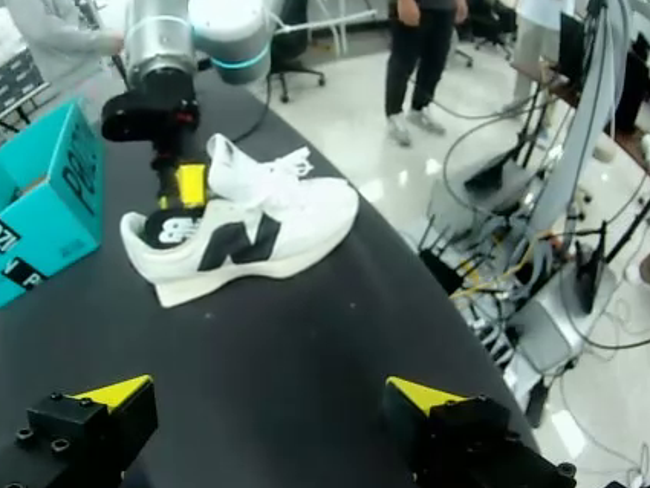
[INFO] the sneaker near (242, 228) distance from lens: 33.8 centimeters.
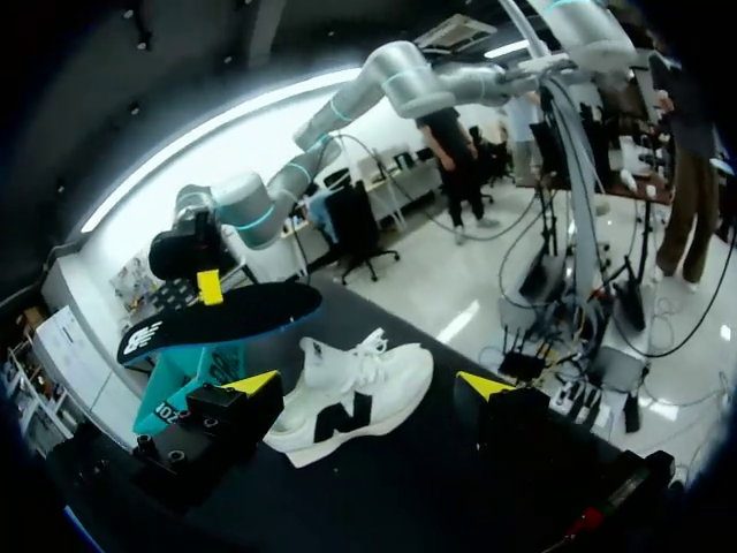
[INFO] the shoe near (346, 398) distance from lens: 29.6 centimeters.
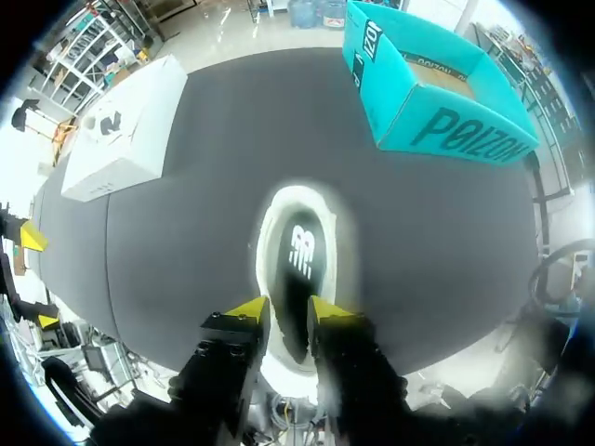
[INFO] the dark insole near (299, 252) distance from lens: 22.5 centimeters.
